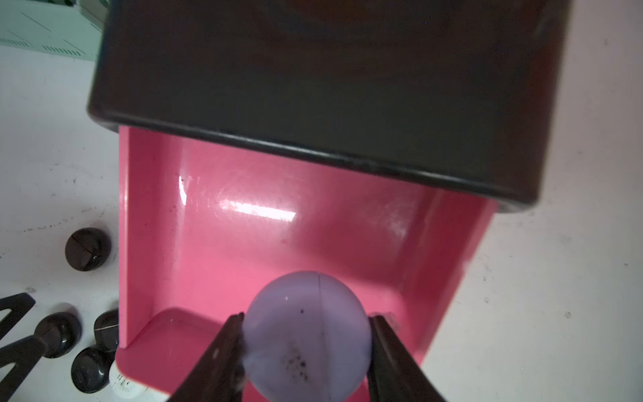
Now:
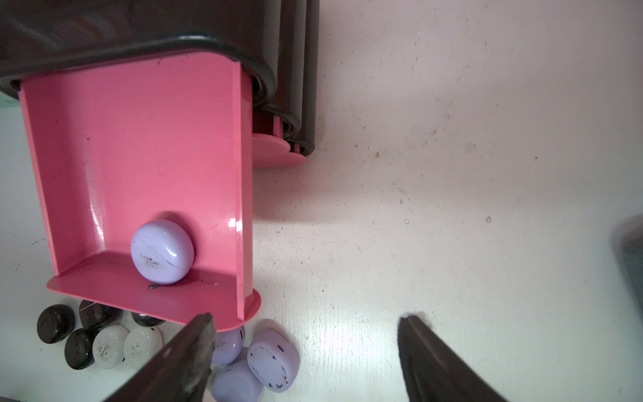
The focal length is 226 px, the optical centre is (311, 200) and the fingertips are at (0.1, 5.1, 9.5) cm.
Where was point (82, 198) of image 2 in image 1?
[161, 250]
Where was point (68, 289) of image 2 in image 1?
[136, 366]
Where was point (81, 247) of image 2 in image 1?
[151, 305]
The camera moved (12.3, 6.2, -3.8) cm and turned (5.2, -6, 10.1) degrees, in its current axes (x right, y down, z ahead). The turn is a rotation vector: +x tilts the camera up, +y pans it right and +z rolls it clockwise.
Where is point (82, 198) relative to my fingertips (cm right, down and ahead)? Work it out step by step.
Same point in image 1: (161, 250)
Lens distortion: small
Corrected for the turn = (161, 250) rotated by (-5.2, 6, -10.1) degrees = (201, 291)
Disparity in x = 201 - 82 = 119 px
Pixels from centre = 201 - 311 = -110 px
Depth = (focal length * move right - pixels from centre * move ahead) / disparity = (226 * 12.3 - (-110) * (-3.8)) / 119 = (2779.8 - 418) / 119 = 2361.8 / 119 = 19.8 cm
Right of the camera = (x - centre x) * depth / focal length = (82 - 311) * 19.8 / 226 = -20.1 cm
Down from the camera = (y - centre y) * depth / focal length = (198 - 200) * 19.8 / 226 = -0.2 cm
From the fingertips = (right, down, depth) - fingertips = (-20.1, -0.2, 19.8) - (0.1, 5.1, 9.5) = (-20.2, -5.3, 10.3) cm
Between the fingers? no
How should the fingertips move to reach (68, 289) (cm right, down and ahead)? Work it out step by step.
Same point in image 1: (136, 366)
Lens distortion: small
Corrected for the turn = (136, 366) rotated by (-5.2, 6, -10.1) degrees = (192, 414)
Disparity in y = 414 - 289 = 125 px
Pixels from centre = 414 - 200 = 214 px
Depth = (focal length * move down - pixels from centre * move ahead) / disparity = (226 * 6.2 - 214 * (-3.8)) / 125 = (1401.2 - (-813.2)) / 125 = 2214.4 / 125 = 17.7 cm
Right of the camera: about -19.1 cm
Down from the camera: about 6.5 cm
From the fingertips = (right, down, depth) - fingertips = (-19.1, 6.5, 17.7) - (0.1, 5.1, 9.5) = (-19.2, 1.4, 8.2) cm
Between the fingers? no
